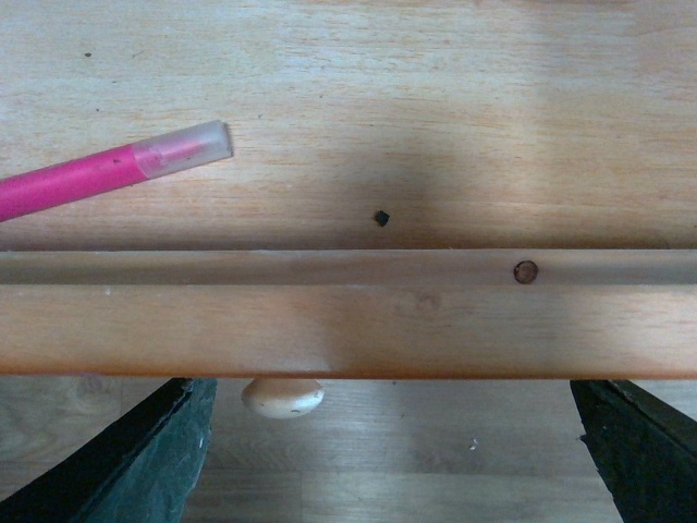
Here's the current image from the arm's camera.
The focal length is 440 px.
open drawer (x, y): 349,316
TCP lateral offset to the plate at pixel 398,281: not in view
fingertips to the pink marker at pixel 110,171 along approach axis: 8.0 cm
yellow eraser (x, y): no yellow eraser visible
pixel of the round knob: 284,397
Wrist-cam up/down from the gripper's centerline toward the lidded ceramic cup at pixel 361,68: lidded ceramic cup not found
